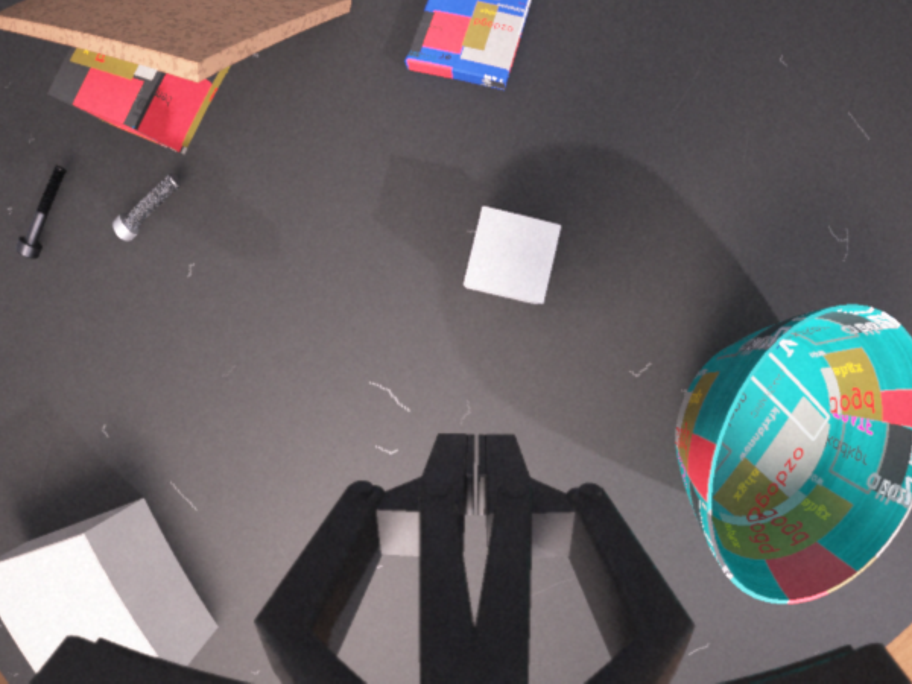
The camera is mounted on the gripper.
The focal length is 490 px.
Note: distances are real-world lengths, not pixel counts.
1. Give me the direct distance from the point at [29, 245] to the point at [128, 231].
73 mm.
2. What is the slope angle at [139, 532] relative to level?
90 degrees.
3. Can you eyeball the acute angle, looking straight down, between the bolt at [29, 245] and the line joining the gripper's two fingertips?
60 degrees.
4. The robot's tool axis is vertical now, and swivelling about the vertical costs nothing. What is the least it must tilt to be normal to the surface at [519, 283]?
0 degrees.
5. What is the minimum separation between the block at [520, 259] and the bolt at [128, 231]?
130 mm.
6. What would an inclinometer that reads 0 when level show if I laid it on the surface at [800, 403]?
0 degrees.
